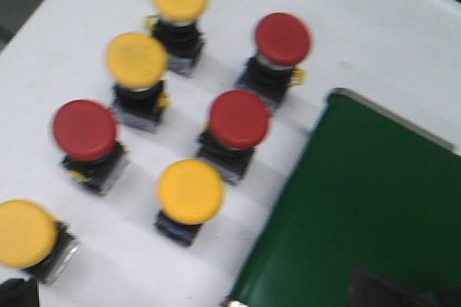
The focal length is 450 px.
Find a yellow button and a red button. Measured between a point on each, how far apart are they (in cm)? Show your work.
Yellow button: at (191, 185), depth ≈ 25.5 cm
Red button: at (84, 125), depth ≈ 26.0 cm
Difference in the image plane ≈ 7.0 cm
Depth difference = 26.0 - 25.5 = 0.5 cm
Distance = √(difference in the image plane² + depth difference²) = √(7.0² + 0.5²) = 7.0 cm
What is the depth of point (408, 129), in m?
0.283
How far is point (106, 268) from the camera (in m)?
0.313
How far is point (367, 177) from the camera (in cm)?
27.3
